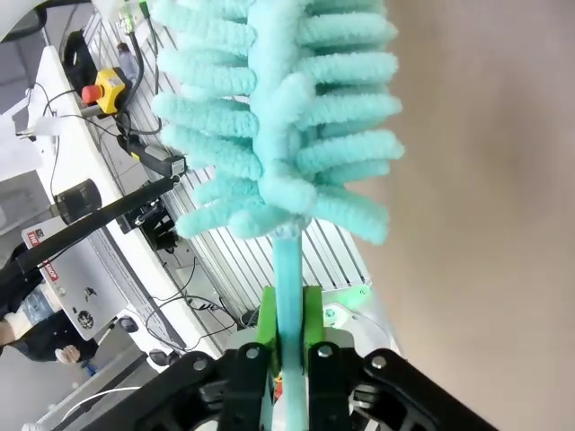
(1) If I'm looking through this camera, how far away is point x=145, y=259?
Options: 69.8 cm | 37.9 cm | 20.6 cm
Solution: 69.8 cm
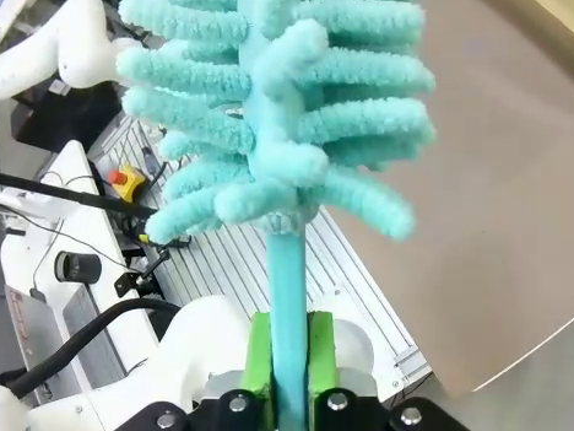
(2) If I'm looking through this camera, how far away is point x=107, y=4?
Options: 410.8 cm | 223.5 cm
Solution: 223.5 cm
